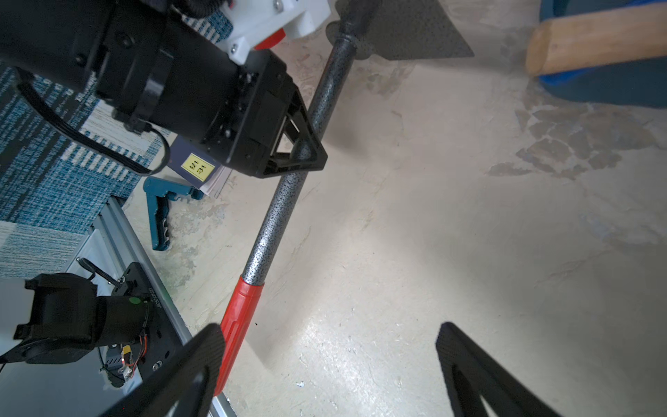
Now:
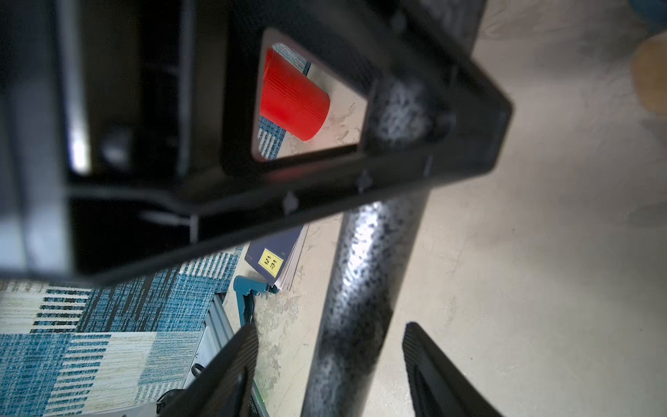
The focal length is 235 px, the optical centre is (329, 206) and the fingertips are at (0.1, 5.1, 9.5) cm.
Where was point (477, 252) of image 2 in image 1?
[397, 181]
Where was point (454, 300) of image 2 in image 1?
[371, 213]
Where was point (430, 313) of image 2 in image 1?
[351, 221]
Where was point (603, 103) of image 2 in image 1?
[501, 92]
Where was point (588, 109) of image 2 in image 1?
[492, 93]
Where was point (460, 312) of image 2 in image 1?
[374, 222]
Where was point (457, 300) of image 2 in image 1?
[374, 213]
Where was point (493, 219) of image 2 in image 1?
[415, 159]
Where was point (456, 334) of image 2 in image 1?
[367, 237]
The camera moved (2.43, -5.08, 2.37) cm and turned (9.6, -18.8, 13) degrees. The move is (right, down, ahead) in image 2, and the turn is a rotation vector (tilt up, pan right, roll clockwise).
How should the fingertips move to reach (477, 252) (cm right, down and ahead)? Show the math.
Same point in image 1: (397, 181)
Lens distortion: small, but non-square pixels can throw off triangulation
Depth ≈ 21.5 cm
Right of the camera ≈ 13.5 cm
Down from the camera ≈ 3.9 cm
Offset = (right, down, depth) - fingertips = (13.5, 3.9, 21.5) - (0.1, 5.1, 9.5) = (13.4, -1.2, 12.0) cm
Would closing now pinch that exact spot? no
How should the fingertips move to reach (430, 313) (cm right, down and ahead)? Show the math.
Same point in image 1: (351, 221)
Lens distortion: small, but non-square pixels can throw off triangulation
Depth ≈ 23.0 cm
Right of the camera ≈ 9.9 cm
Down from the camera ≈ 9.8 cm
Offset = (right, down, depth) - fingertips = (9.9, 9.8, 23.0) - (0.1, 5.1, 9.5) = (9.8, 4.7, 13.5) cm
Would closing now pinch that exact spot? no
